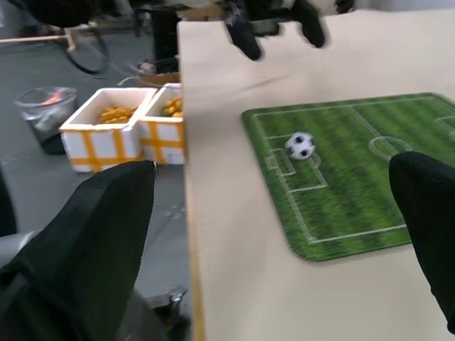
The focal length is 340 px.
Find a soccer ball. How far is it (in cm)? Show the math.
Position in the image: (299, 147)
Endpoints: (285, 145), (315, 145)
Size in pixels = 315 - 285 = 30 px
True size ≈ 2.4 cm
Distance = focal length × true size / size in pixels = 340 × 2.4 / 30 = 27.2 cm
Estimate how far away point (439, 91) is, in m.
0.408
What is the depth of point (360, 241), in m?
0.208
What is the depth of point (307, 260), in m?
0.197
